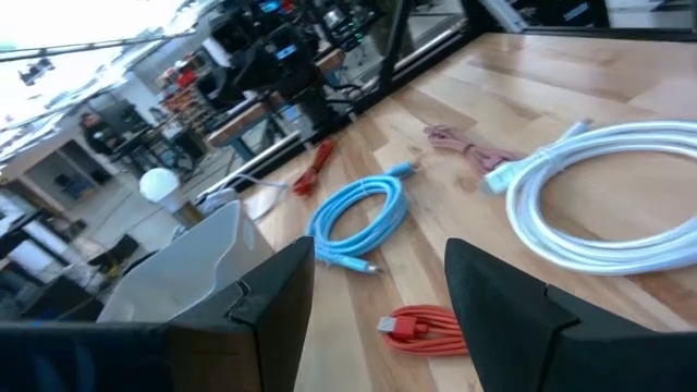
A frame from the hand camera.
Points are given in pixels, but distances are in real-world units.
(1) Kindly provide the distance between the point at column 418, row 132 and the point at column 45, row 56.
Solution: 224 inches.
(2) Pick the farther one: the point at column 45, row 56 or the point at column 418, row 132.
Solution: The point at column 45, row 56.
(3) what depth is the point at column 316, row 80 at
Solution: 27 inches.
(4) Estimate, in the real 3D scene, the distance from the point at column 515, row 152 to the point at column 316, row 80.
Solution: 17 inches.
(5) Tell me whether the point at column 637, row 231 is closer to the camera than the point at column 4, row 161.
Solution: Yep.
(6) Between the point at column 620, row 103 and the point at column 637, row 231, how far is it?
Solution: 7 inches.
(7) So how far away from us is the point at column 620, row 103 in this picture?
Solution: 13 inches.
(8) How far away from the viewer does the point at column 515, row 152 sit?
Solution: 14 inches.
